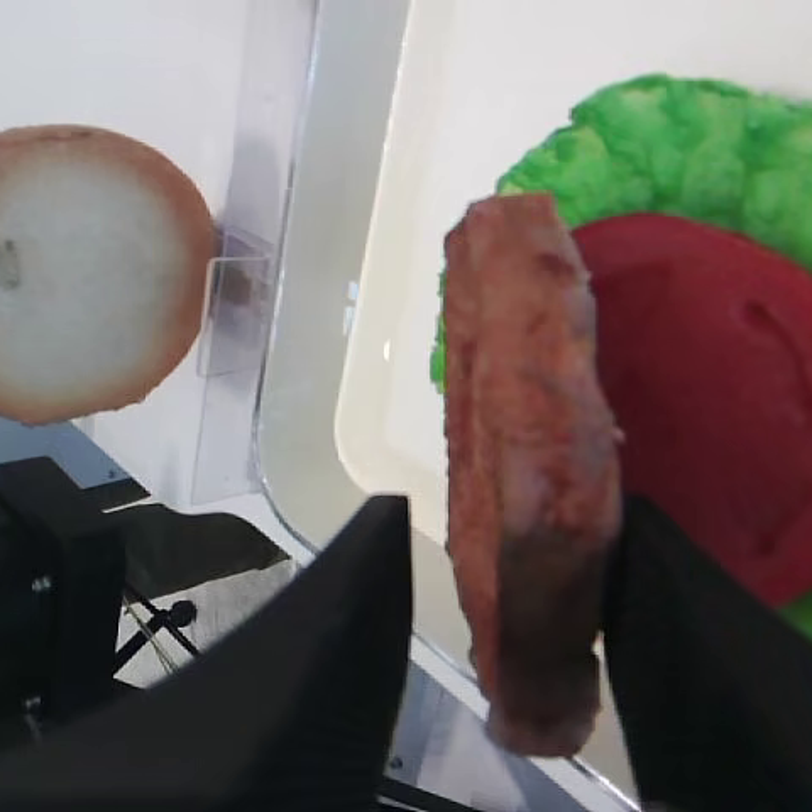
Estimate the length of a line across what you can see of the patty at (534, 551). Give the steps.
True span ≈ 8.3 cm
Edge pixels: (534, 195), (534, 755)
Span in pixels = 755 - 195 = 560 px
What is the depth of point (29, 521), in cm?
40.5
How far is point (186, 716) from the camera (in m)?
0.065
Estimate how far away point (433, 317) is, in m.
0.241
